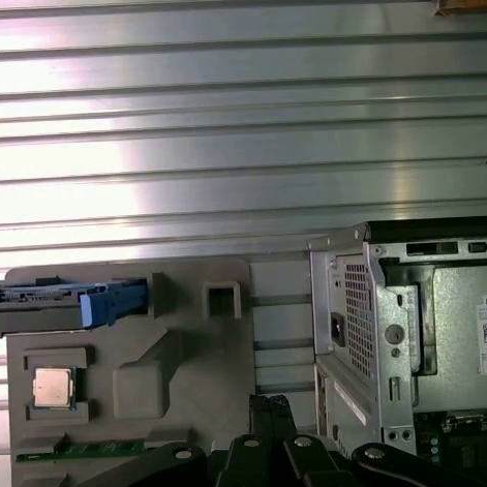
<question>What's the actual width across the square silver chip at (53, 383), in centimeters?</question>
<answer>Around 3.4 cm across.</answer>
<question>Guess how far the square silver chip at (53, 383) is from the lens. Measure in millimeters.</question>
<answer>346 mm, roughly.</answer>
